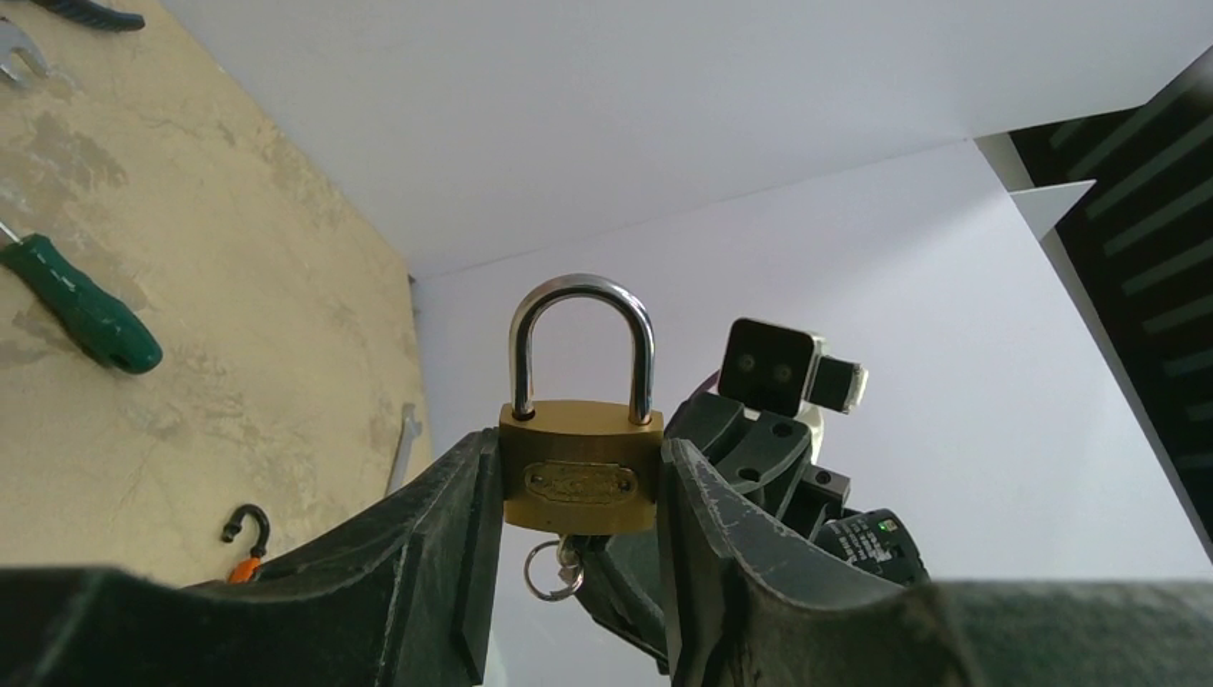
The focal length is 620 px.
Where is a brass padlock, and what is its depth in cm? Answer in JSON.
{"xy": [578, 444], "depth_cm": 13.0}
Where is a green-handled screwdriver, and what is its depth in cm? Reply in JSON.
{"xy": [103, 325], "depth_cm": 32.9}
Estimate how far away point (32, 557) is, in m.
0.283
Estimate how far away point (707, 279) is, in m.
0.938
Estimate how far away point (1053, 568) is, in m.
0.752
